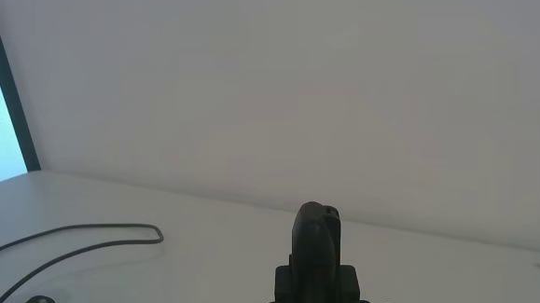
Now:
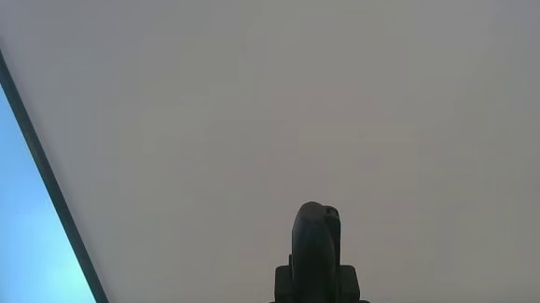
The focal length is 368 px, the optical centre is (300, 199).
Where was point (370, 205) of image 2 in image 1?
[361, 98]
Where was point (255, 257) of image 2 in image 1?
[217, 129]
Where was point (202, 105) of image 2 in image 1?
out of view
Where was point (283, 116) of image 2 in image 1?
out of view
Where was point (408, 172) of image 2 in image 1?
[414, 69]
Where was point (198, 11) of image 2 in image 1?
out of view
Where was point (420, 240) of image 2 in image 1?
[400, 148]
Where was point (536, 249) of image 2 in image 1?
[510, 183]
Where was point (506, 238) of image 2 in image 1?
[487, 165]
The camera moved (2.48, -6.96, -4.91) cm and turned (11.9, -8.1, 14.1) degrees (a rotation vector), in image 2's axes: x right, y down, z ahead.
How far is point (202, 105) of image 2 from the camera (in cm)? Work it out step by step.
In image 1: out of view, so can't triangulate
Estimated depth: about 61.2 cm
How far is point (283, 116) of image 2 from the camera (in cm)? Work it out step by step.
In image 1: out of view, so can't triangulate
Estimated depth: about 56.7 cm
